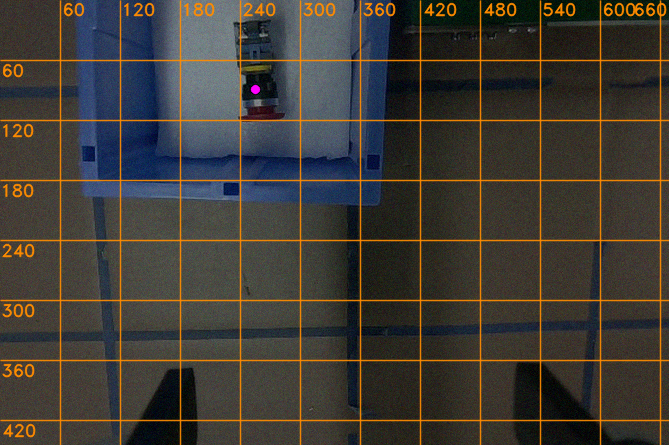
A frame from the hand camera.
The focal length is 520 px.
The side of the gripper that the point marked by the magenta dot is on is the left.
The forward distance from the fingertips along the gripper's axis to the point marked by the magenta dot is 27.2 cm.
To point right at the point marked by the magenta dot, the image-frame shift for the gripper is up.
